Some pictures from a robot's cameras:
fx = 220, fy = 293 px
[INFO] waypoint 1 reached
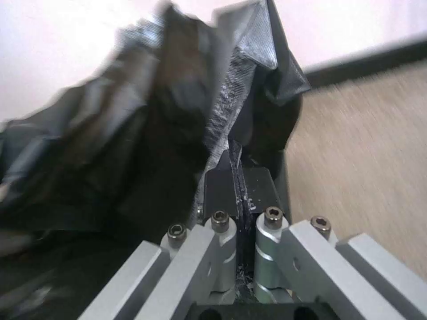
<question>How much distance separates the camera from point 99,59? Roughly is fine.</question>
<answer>544 millimeters.</answer>
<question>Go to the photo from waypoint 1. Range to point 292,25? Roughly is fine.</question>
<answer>392 millimeters.</answer>
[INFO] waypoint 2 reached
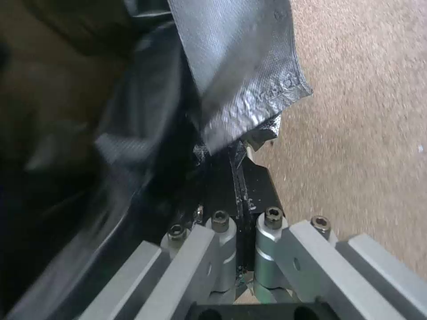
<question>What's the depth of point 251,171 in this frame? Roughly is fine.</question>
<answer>121 millimeters.</answer>
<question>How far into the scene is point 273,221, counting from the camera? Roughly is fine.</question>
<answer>90 millimeters.</answer>
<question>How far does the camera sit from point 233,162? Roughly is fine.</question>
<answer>124 millimeters.</answer>
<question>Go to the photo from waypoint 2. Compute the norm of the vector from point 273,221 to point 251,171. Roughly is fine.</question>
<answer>34 millimeters.</answer>
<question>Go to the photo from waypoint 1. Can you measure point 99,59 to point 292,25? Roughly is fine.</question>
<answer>461 millimeters.</answer>
